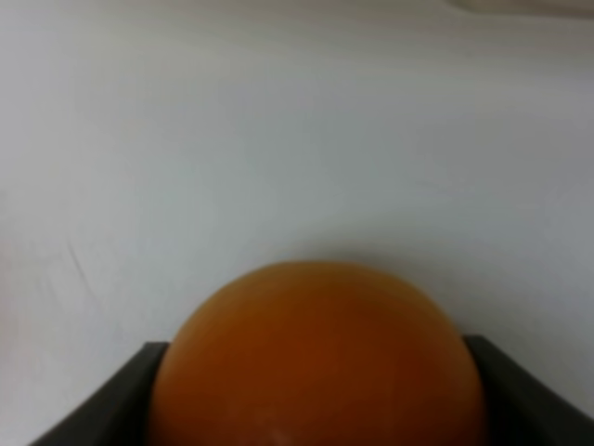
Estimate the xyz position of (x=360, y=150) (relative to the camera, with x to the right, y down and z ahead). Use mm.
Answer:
(17, -19, 141)

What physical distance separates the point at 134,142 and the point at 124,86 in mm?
15

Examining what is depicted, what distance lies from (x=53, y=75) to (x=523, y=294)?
13.2cm

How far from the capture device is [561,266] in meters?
0.135

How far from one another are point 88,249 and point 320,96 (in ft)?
0.235

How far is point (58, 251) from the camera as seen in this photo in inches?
5.75

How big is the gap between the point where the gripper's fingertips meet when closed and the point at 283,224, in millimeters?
39

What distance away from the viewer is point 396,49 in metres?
0.143

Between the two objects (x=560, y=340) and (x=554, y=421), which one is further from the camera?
(x=560, y=340)

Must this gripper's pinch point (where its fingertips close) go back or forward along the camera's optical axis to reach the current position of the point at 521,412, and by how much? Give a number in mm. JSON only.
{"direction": "back", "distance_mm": 23}

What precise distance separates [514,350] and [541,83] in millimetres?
65

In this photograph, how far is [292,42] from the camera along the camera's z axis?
0.145m

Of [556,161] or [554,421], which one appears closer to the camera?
[554,421]

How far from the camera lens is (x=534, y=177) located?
0.137 m

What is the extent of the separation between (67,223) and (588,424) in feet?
0.411

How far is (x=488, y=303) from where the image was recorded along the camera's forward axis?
0.136 m

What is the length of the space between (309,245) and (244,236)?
1.7 centimetres

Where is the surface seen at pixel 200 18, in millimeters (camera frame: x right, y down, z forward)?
(-25, -55, 148)

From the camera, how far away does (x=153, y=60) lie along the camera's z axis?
148 mm

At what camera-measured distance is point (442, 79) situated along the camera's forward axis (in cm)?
14.1

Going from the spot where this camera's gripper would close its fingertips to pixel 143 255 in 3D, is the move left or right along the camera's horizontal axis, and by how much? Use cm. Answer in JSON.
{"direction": "left", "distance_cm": 4.4}

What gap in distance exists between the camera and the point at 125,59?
14.9 centimetres

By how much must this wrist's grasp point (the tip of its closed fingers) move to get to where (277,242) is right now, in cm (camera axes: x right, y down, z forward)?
(-0.9, -2.7, 2.1)

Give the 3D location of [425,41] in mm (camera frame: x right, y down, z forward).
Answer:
(33, -47, 142)
